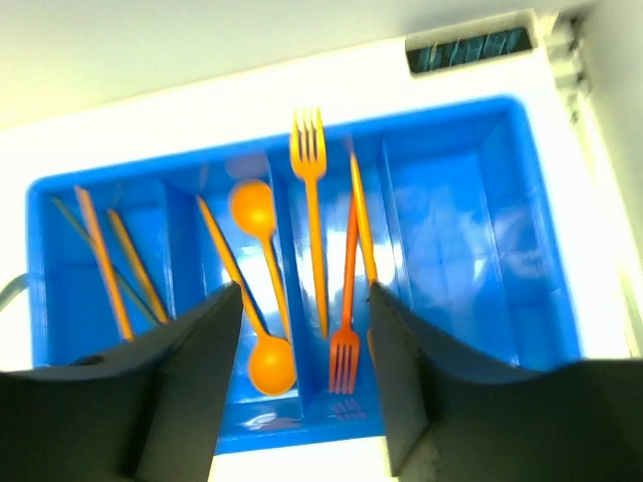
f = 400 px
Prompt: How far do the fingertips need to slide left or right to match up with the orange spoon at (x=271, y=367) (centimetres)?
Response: Left: 3.3 centimetres.

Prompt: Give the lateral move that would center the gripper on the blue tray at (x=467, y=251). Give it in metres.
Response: Right: 0.123 metres.

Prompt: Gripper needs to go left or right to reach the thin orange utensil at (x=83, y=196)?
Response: Left.

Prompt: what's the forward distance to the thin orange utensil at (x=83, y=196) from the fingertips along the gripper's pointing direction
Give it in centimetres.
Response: 12.1 centimetres.

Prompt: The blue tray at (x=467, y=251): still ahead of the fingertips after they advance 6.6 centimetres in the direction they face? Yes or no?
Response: Yes.

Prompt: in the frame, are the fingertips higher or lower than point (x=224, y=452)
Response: Higher.

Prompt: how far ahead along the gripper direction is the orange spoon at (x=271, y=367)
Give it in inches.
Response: 1.5 inches.

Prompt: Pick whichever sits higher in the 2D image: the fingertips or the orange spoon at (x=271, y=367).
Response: The fingertips.

